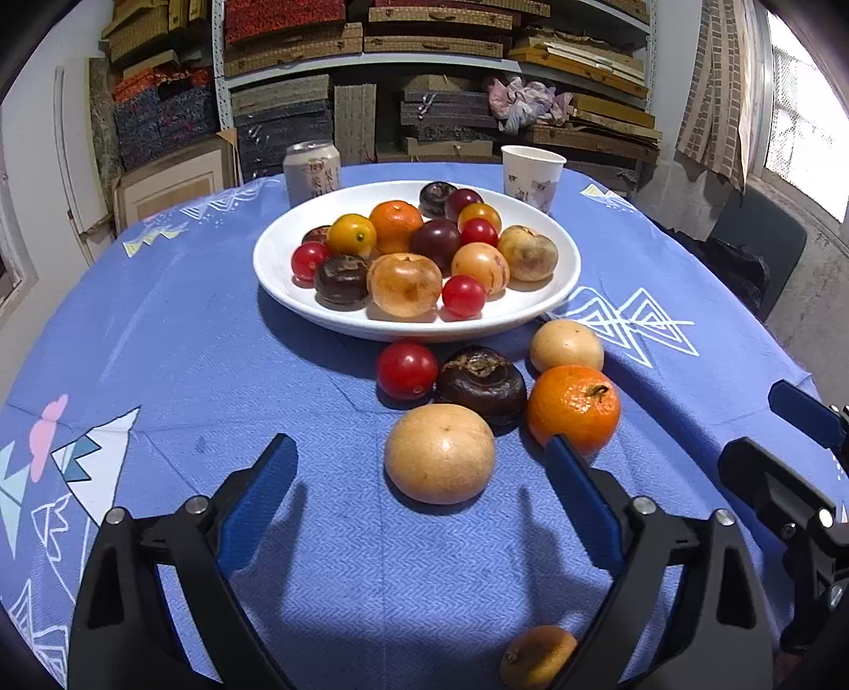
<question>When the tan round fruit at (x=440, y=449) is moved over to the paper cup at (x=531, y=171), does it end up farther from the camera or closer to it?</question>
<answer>farther</answer>
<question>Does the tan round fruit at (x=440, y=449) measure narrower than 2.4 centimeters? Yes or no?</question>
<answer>no</answer>
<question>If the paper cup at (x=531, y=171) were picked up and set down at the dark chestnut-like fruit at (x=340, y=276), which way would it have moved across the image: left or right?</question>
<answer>left</answer>
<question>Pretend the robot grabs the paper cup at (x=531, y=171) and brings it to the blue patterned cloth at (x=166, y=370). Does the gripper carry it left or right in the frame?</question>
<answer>left</answer>
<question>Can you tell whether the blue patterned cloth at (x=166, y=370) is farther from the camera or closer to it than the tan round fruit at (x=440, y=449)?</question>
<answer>farther</answer>
